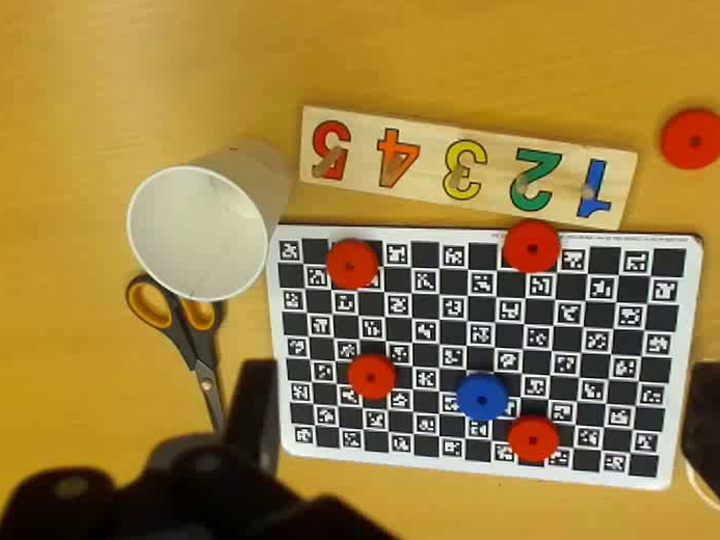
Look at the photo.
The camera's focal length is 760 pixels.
Compute the depth of the white cup seen at (210,222) in camera coordinates. Report lengths in millimeters. Reply in plain English.
523 mm from the camera.
When you look at this picture and think about how far things are from the camera, which would you say is nearer, the wooden number block seen at (495,170) or the spot at pixel (25,389)? Reply in plain English.
It looks like the wooden number block seen at (495,170) is nearer.
Please report the distance between the lens and the spot at pixel (336,264). Report lengths in millimeters. Reply in plain English.
About 547 mm from the camera.
please estimate depth for the checkered board seen at (477,336)
Report lengths in millimeters. Reply in plain English.
Close to 554 mm.
For this image, determine the depth of the spot at pixel (410,91). Report lengths in millimeters. Reply in plain English.
497 mm or so.
What is the distance between the spot at pixel (457,318) and the white cup seen at (210,222), measured point to point (millimeters)? Reply in plain English.
189 mm
Compute the norm of the vector from the spot at pixel (7,344) to the checkered board seen at (477,336). Report lengths in millimeters. Reply in plain English.
413 mm
What is the Euclidean distance between the wooden number block seen at (495,170) and the spot at pixel (25,389) (millimeters)? Reply in plain English.
Roughly 470 mm in a straight line.
